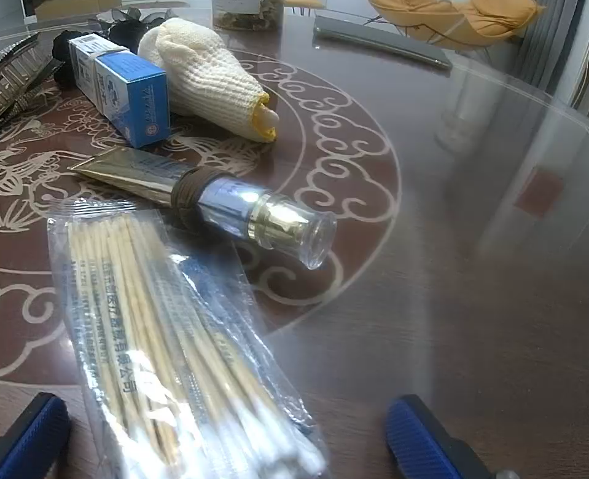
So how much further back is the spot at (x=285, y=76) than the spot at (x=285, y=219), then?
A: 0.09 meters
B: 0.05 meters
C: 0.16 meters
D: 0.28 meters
C
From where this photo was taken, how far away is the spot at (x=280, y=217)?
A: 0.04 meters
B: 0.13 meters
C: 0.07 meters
B
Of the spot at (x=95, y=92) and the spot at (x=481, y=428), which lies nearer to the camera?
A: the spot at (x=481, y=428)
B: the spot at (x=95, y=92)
A
